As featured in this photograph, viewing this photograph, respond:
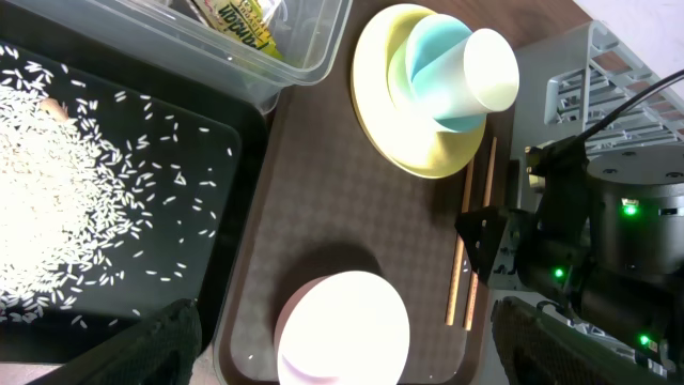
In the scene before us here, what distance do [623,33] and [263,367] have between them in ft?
2.60

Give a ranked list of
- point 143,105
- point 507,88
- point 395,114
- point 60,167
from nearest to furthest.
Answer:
point 60,167
point 143,105
point 507,88
point 395,114

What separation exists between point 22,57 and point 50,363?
192 millimetres

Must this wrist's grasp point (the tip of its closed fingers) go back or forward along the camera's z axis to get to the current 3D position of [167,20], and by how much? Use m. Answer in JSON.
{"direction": "forward", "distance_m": 0.076}

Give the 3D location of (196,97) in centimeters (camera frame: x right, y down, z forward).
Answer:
(-11.0, -7.1, 25.5)

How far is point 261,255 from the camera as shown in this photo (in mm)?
290

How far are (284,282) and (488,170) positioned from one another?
287 millimetres

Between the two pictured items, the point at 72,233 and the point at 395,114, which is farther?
the point at 395,114

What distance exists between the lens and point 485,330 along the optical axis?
0.40 m

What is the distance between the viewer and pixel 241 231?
266mm

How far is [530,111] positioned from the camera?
0.44 m

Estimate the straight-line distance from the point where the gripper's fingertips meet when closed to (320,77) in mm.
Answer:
158

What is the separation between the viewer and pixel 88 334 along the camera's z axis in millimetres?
230

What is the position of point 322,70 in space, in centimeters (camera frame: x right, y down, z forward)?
(-1.4, -7.6, 21.3)

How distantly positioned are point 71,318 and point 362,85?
0.30 meters

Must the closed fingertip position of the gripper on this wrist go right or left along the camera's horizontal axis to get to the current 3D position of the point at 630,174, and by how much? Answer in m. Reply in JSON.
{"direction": "right", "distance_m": 0.159}

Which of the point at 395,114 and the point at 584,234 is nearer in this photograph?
the point at 584,234

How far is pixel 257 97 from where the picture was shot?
260 millimetres

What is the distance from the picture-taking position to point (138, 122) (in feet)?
0.82

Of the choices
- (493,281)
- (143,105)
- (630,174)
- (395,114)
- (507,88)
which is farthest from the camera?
(395,114)

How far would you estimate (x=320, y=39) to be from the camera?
0.734 feet

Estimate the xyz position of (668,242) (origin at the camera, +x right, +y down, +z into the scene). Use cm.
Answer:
(16.4, 2.5, 17.4)

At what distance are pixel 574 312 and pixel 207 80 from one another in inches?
11.65

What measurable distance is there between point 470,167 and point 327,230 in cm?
20.2

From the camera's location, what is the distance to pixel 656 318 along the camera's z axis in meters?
0.19

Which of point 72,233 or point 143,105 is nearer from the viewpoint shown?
point 72,233

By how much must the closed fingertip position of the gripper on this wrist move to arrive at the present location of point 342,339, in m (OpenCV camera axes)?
(-0.001, 0.101, 0.225)
